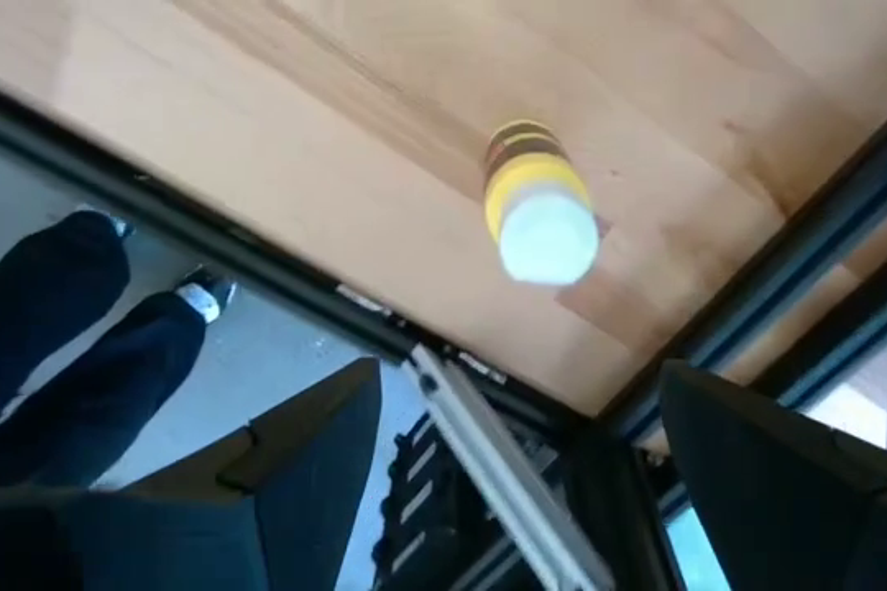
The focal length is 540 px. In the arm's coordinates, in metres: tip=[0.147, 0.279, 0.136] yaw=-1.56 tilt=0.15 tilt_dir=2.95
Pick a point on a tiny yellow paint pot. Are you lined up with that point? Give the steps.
Tiny yellow paint pot: at (537, 201)
Where the gripper would land: (519, 285)
Offset right in the image ≈ 0.004 m
Offset up in the image ≈ 0.022 m
Image right, in the arm's axes = (cos(yaw), sin(yaw)) = (cos(-1.56), sin(-1.56)) = (0.011, -1.000)
Image up, in the arm's axes = (-sin(yaw), cos(yaw)) = (1.000, 0.011)
Move = offset right * image right + offset up * image up = 0.004 * (0.011, -1.000) + 0.022 * (1.000, 0.011) = (0.022, -0.004) m
Goal = tip + move = (0.147, 0.279) + (0.022, -0.004) = (0.169, 0.275) m
Length of the move = sqrt(0.022^2 + (-0.004)^2) = 0.022 m
Lined up (within 0.02 m)? 0.022 >= 0.02, so no
